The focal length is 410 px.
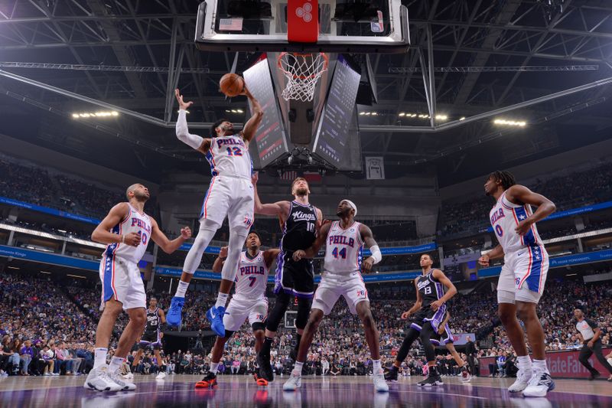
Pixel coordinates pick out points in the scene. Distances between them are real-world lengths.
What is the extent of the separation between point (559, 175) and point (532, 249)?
31.0m

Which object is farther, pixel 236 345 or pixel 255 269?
pixel 236 345

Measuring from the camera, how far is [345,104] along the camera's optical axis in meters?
12.0

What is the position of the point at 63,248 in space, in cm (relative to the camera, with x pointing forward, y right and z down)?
(2653, -1582, 289)

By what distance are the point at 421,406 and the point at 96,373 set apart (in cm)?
288

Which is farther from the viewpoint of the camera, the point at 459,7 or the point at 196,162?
the point at 196,162

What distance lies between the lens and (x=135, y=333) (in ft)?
14.1

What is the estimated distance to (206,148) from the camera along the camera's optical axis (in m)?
4.45

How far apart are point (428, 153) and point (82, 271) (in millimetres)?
26591

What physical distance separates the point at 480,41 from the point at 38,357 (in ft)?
72.2

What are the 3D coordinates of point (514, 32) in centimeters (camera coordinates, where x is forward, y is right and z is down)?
(1938, 992, -815)

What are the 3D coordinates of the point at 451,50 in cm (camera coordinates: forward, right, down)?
(1875, 671, -708)

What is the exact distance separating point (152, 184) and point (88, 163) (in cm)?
490

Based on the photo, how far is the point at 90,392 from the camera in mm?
3617

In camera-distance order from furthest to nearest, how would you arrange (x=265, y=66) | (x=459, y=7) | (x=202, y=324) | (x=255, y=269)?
(x=202, y=324)
(x=459, y=7)
(x=265, y=66)
(x=255, y=269)

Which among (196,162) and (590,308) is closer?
(590,308)

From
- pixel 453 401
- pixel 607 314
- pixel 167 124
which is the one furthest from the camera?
pixel 607 314

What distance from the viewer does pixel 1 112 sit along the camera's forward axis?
88.0ft

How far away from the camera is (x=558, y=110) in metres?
25.1

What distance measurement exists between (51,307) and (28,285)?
2449 mm

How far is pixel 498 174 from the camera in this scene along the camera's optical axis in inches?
179

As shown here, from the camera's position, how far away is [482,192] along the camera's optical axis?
3316cm

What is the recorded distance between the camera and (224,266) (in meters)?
4.28
